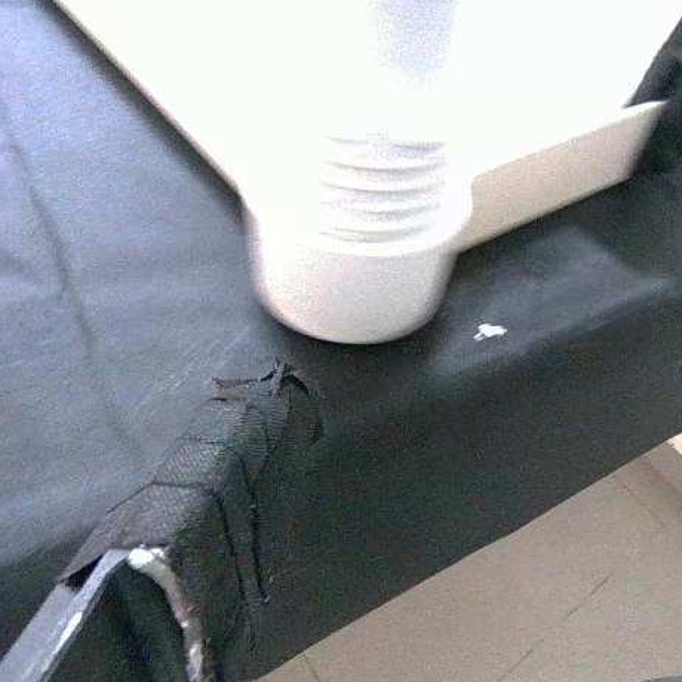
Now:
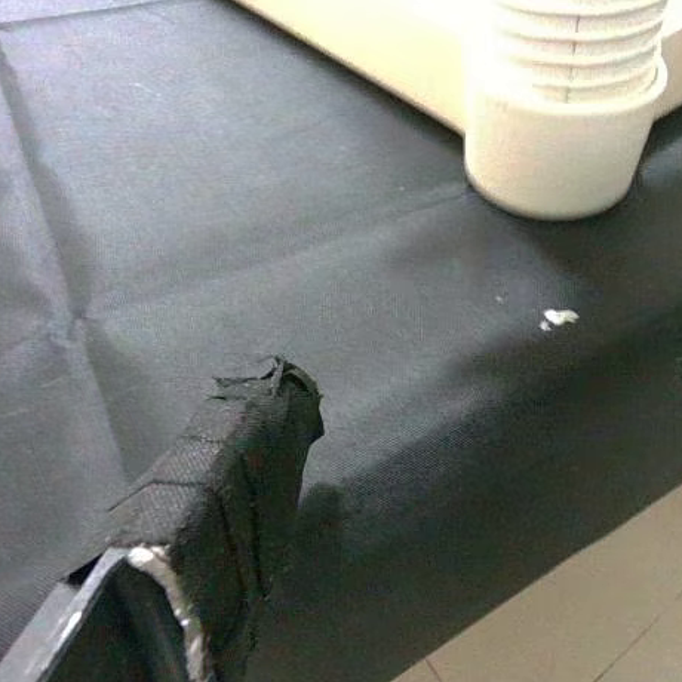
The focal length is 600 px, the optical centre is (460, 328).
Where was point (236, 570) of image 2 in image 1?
on the gripper
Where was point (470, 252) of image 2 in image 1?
hidden
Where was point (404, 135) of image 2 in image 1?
hidden
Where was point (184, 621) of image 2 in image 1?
on the gripper
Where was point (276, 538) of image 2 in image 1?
on the gripper
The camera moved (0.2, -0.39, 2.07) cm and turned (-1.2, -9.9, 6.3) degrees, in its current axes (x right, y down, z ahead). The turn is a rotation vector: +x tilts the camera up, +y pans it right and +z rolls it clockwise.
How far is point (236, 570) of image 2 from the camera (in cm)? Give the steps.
Match in image 1: it moves with the camera, so can't triangulate
Depth ≈ 7.2 cm
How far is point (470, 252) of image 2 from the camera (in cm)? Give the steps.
Match in image 1: hidden, so can't triangulate
Depth ≈ 18.4 cm
